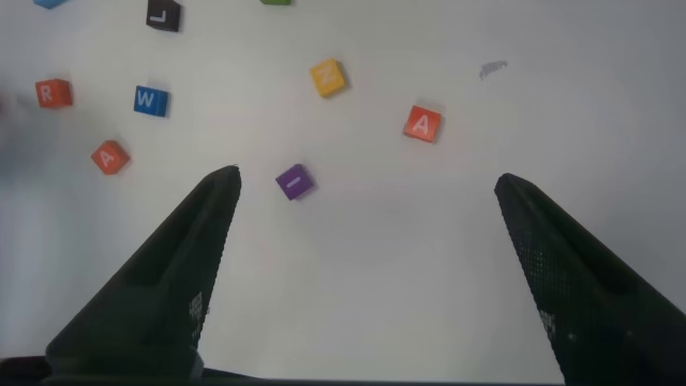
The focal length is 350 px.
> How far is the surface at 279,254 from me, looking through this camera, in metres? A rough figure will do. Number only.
0.41
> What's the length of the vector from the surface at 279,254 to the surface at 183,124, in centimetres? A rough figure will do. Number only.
19
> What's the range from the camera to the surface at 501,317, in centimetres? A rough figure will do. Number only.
38
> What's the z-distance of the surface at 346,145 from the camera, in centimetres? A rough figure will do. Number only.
38
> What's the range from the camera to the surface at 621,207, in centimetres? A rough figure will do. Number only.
35
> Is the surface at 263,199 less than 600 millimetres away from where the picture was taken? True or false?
true
